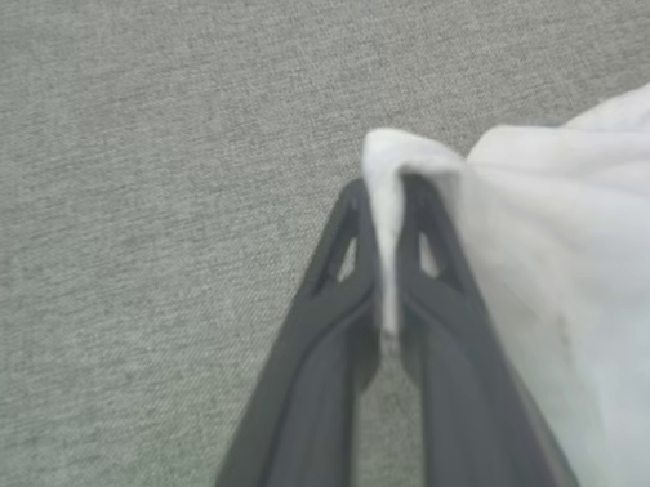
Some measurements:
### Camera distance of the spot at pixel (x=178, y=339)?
6.5 inches.

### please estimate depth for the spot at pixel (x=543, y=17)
7.2 inches.

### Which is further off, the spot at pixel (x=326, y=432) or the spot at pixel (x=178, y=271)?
The spot at pixel (x=178, y=271).

